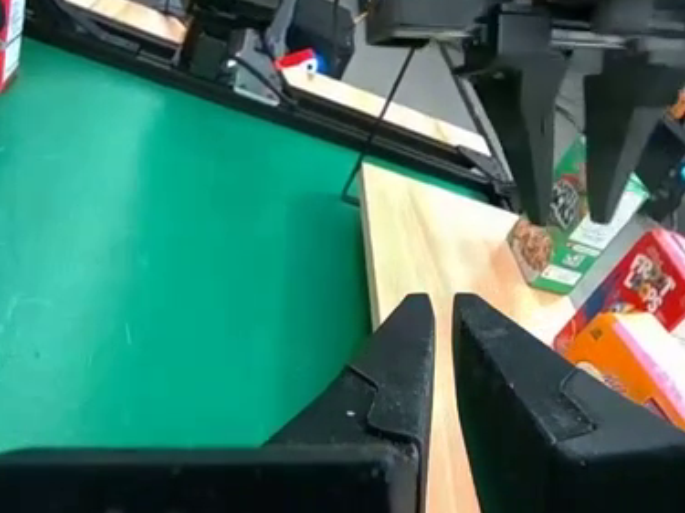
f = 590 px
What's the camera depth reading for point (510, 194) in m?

0.689

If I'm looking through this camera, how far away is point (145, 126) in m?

0.549

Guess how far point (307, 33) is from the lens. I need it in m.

1.956

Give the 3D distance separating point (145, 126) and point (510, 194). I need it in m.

0.403

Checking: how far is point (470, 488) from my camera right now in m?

0.330

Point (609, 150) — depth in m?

0.257

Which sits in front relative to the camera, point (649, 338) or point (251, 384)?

point (649, 338)

